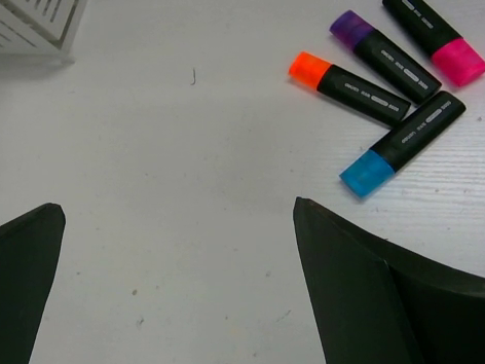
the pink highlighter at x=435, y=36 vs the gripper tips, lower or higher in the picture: Higher.
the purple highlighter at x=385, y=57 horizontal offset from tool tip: Right 17 centimetres.
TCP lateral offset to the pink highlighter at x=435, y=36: Right 20 centimetres.
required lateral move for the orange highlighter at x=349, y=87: Right.
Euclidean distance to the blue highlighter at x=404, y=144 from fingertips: 23 centimetres.
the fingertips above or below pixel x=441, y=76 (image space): Below.
